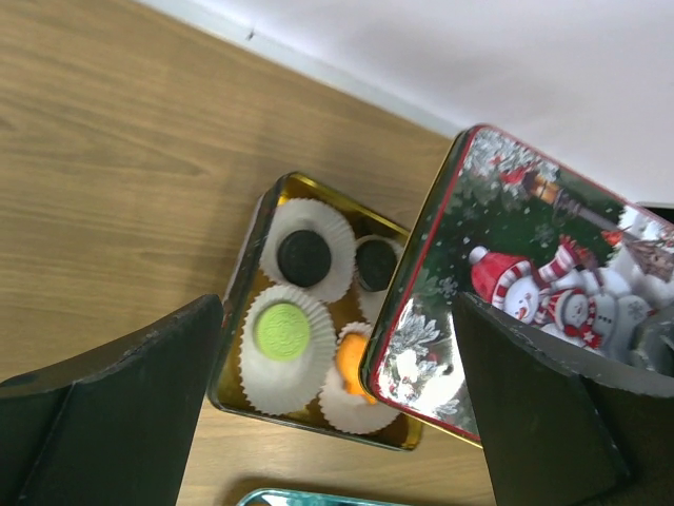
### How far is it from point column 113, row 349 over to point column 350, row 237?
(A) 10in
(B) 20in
(A) 10in

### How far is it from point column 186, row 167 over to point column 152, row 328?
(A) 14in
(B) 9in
(B) 9in

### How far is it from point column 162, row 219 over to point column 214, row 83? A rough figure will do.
5in.

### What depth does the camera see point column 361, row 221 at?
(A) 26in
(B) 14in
(B) 14in

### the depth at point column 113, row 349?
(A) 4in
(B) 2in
(A) 4in

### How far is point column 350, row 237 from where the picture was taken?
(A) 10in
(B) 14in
(B) 14in

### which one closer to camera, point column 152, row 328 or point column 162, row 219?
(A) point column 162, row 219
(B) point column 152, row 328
(B) point column 152, row 328

